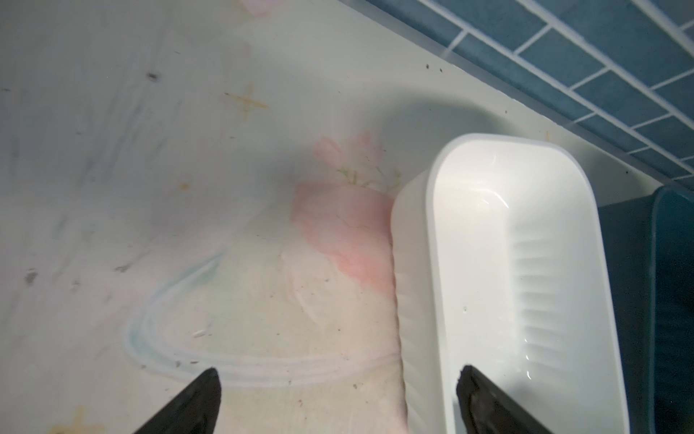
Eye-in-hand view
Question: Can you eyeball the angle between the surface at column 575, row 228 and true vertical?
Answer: ~21°

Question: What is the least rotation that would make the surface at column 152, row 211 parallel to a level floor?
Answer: ~0°

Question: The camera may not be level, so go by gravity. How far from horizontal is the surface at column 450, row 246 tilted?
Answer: ~4°

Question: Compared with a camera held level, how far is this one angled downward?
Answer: ~69°

